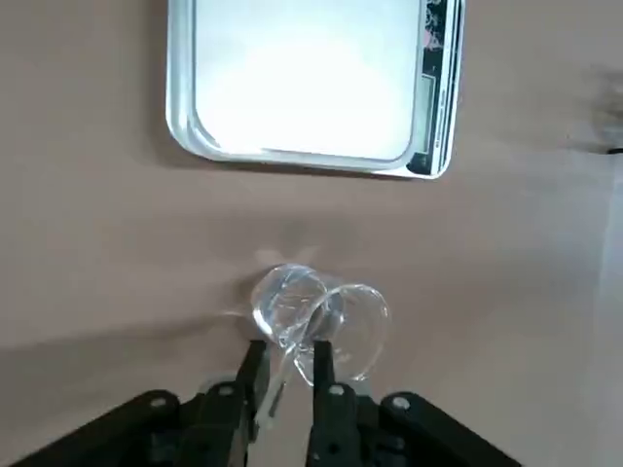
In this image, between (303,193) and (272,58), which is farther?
(303,193)

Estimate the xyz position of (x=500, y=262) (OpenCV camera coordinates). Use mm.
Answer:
(183, 23, 366)

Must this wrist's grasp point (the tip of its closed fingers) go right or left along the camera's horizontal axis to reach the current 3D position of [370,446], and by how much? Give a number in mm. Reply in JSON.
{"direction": "right", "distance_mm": 23}

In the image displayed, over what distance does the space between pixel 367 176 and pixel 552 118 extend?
0.781ft

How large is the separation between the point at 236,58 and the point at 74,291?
0.475ft

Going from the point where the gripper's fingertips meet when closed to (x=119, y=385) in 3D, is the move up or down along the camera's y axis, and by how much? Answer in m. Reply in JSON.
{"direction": "down", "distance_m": 0.032}

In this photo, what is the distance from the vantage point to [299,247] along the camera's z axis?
25.5 centimetres

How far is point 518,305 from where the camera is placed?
1.282 ft

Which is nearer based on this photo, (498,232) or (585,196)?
(498,232)

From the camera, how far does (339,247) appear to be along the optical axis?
27.1 centimetres

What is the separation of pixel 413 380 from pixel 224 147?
0.257 meters

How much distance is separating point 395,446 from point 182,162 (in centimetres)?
17.7

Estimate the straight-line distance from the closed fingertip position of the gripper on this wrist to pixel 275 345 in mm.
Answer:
90

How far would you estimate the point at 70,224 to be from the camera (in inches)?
7.47

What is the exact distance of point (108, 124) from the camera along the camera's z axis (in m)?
0.192

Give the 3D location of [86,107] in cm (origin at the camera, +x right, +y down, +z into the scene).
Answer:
(-11.3, -6.5, 18.6)

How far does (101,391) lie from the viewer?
207 millimetres

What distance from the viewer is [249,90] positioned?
0.624 ft

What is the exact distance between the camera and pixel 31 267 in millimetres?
184

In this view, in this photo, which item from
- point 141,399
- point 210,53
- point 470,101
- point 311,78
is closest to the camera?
point 141,399

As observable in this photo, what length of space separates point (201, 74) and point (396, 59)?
0.122 metres

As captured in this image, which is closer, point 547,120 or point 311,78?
point 311,78

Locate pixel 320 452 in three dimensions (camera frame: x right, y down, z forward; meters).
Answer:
(0.002, 0.044, 0.076)

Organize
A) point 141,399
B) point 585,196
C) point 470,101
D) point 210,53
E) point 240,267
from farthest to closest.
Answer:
point 585,196
point 470,101
point 240,267
point 210,53
point 141,399

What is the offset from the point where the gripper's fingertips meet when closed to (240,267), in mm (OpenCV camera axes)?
(-37, -33, 81)

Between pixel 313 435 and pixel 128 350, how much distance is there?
0.550ft

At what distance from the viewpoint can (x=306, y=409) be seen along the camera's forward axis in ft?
0.907
